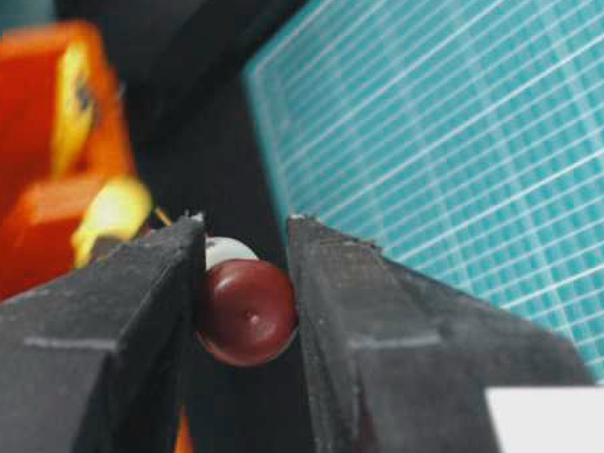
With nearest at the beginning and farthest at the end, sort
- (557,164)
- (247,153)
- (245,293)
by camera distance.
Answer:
(245,293)
(557,164)
(247,153)

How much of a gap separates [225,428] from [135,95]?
0.945 feet

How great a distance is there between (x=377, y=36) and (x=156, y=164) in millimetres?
284

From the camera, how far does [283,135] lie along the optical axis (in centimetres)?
59.4

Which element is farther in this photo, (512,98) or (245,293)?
(512,98)

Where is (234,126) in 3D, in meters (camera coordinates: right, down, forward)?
(-0.052, -0.077, 0.643)

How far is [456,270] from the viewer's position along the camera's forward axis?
47.2 cm

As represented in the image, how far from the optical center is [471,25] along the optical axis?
1.526 ft

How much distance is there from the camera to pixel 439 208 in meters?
0.482

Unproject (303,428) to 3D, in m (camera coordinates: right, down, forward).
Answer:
(0.001, 0.138, 0.580)

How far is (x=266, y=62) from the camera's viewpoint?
60.9 centimetres

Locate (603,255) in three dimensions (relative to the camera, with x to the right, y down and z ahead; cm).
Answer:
(14.2, 1.4, 40.4)

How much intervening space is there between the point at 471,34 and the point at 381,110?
0.078m

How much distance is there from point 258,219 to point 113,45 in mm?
283

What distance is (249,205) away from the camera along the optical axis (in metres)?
0.628

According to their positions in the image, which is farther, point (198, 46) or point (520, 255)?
point (198, 46)

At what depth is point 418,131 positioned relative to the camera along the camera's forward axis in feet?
1.624

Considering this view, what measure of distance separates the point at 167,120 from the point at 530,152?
354mm

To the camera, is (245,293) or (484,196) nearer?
(245,293)

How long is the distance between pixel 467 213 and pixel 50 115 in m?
0.271

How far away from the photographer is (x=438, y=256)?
0.482 meters

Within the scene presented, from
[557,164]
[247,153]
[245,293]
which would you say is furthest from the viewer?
[247,153]

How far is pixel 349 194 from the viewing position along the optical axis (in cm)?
54.1
